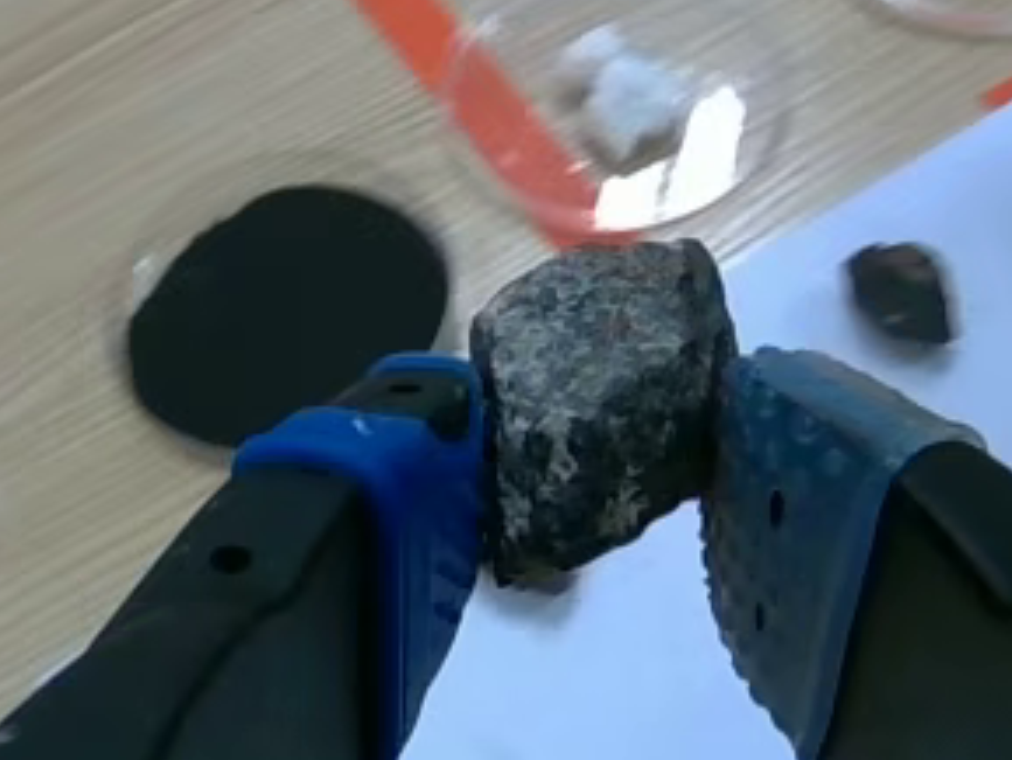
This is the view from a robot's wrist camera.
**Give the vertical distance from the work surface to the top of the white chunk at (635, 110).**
approx. 0.6 in

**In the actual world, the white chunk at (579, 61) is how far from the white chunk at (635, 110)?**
approx. 0.9 in

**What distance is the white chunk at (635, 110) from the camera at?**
approx. 14.0 in

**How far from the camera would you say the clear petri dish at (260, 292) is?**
approx. 13.8 in

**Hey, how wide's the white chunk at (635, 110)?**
approx. 1.0 in

